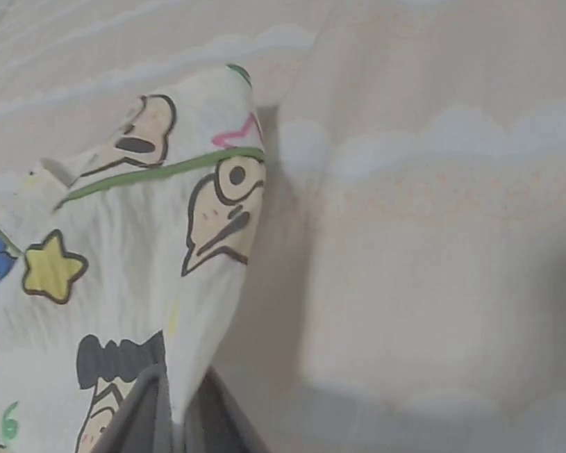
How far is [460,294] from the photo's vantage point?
8.9 centimetres

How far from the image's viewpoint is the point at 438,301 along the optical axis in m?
0.090

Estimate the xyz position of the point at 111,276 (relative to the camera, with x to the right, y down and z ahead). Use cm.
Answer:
(-4.7, 1.5, 9.3)

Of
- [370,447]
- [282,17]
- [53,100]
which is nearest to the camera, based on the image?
[370,447]

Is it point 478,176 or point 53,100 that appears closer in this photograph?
point 478,176

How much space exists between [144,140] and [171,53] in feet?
0.366

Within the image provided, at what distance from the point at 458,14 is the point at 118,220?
0.136m

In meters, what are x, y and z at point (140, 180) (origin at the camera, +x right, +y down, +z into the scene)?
(-0.039, -0.012, 0.093)

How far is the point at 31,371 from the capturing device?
9.8cm

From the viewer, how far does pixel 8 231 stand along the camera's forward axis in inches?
4.97

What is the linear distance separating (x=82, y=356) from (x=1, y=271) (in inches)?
2.18

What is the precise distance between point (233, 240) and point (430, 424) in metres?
0.065

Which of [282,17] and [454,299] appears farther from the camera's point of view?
[282,17]

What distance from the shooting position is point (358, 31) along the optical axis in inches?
5.24

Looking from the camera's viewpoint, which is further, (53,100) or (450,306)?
(53,100)

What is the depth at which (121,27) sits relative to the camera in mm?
223

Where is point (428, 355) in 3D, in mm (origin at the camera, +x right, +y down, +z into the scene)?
(35, 30, 86)

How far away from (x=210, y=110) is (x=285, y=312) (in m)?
0.062

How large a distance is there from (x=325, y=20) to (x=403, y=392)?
0.142 metres

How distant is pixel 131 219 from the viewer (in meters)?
0.093

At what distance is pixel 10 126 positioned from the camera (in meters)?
0.215

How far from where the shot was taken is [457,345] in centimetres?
8.4

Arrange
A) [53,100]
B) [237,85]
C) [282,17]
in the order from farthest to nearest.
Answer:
[53,100] > [282,17] > [237,85]
